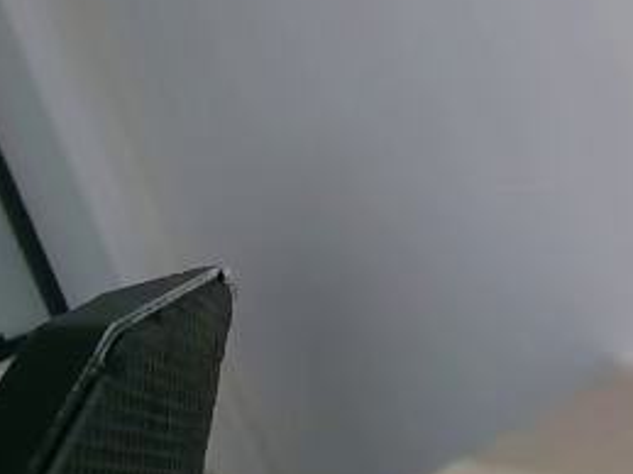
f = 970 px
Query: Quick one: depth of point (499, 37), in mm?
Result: 824mm
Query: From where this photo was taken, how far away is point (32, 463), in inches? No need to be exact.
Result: 3in
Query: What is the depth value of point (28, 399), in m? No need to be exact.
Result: 0.07m
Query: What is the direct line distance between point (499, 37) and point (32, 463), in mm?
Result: 800mm
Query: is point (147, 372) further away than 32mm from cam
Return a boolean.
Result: true
